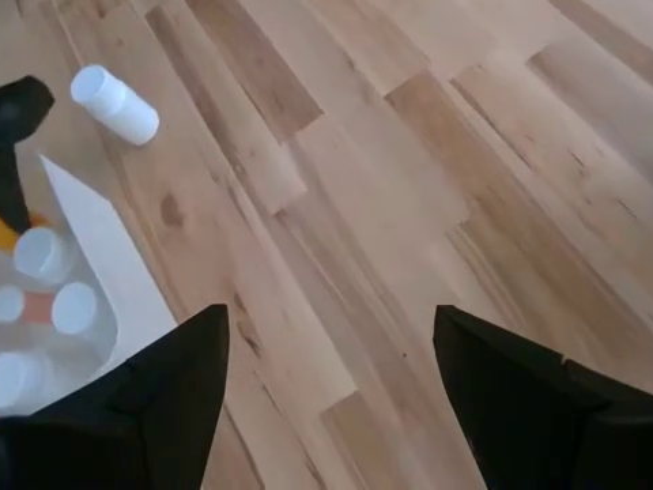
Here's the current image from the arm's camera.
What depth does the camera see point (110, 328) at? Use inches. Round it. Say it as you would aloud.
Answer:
Eleven inches
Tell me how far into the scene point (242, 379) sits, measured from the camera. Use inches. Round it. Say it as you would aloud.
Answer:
Twelve inches
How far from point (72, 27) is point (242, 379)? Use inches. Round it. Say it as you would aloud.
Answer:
Seventeen inches
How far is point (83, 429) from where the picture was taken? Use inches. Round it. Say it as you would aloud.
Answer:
Two inches
